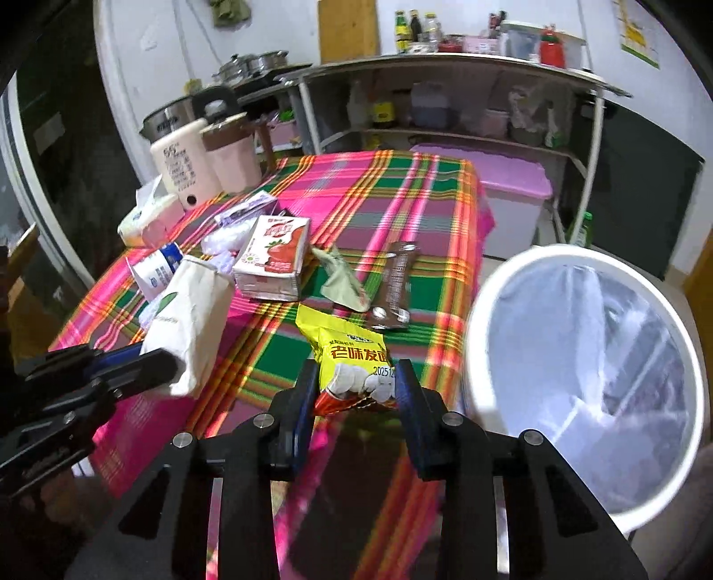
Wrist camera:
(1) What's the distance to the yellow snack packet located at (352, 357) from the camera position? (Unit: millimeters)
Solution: That's 108mm.
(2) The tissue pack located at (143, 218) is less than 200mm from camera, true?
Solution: No.
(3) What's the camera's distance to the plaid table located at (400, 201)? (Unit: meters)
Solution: Close to 0.300m.
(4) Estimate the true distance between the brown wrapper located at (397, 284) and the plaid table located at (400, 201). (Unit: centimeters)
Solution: I'd say 14.6cm.
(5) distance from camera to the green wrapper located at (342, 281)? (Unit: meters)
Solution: The green wrapper located at (342, 281) sits about 0.197m away.
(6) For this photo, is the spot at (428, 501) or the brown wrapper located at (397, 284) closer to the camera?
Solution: The spot at (428, 501) is closest.
